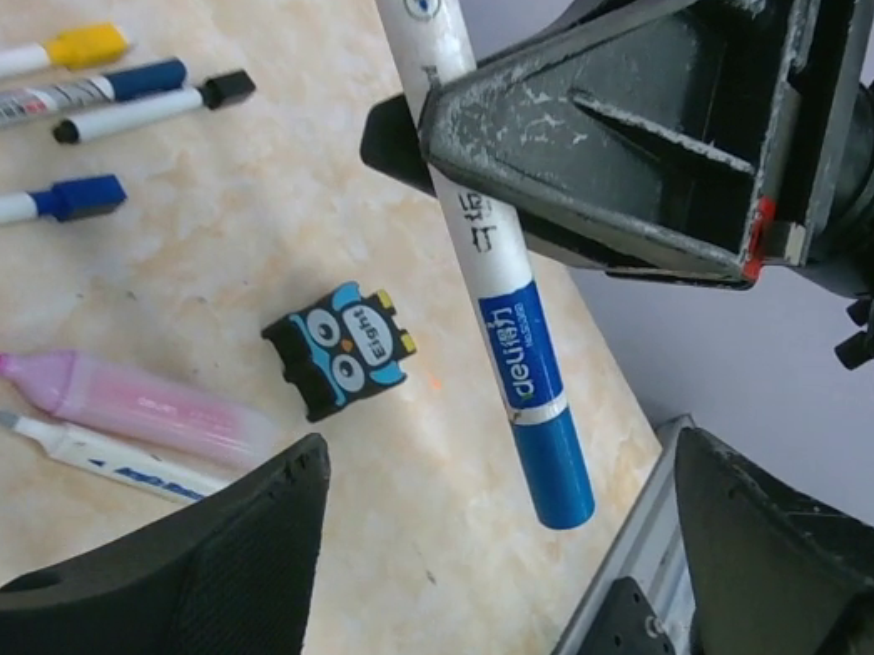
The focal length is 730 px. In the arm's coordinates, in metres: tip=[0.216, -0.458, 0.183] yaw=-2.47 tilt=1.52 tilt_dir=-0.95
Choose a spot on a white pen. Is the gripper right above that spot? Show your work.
White pen: pixel (97, 453)
Going straight down, the gripper lands at: (123, 604)
Error right in the image ≈ -0.027 m
Error up in the image ≈ 0.041 m
Image right, in the arm's axes = (cos(yaw), sin(yaw)) = (cos(-2.47), sin(-2.47)) = (-0.783, -0.622)
Image up, in the arm's axes = (-sin(yaw), cos(yaw)) = (0.622, -0.783)
Move = error right × image right + error up × image up = -0.027 × (-0.783, -0.622) + 0.041 × (0.622, -0.783) = (0.047, -0.015) m
Target = tip + move = (0.216, -0.458) + (0.047, -0.015) = (0.263, -0.473) m
Length of the move = √(0.047² + (-0.015)²) = 0.049 m
Lined up (within 0.02 m)? 0.049 ≥ 0.02, so no
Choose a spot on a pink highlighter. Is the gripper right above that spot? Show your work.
Pink highlighter: pixel (102, 395)
Going straight down, the gripper lands at: (123, 604)
Error right in the image ≈ -0.034 m
Error up in the image ≈ 0.059 m
Image right, in the arm's axes = (cos(yaw), sin(yaw)) = (cos(-2.47), sin(-2.47)) = (-0.783, -0.622)
Image up, in the arm's axes = (-sin(yaw), cos(yaw)) = (0.622, -0.783)
Move = error right × image right + error up × image up = -0.034 × (-0.783, -0.622) + 0.059 × (0.622, -0.783) = (0.063, -0.025) m
Target = tip + move = (0.216, -0.458) + (0.063, -0.025) = (0.279, -0.483) m
Length of the move = √(0.063² + (-0.025)²) = 0.068 m
Lined up (within 0.02 m)? 0.068 ≥ 0.02, so no
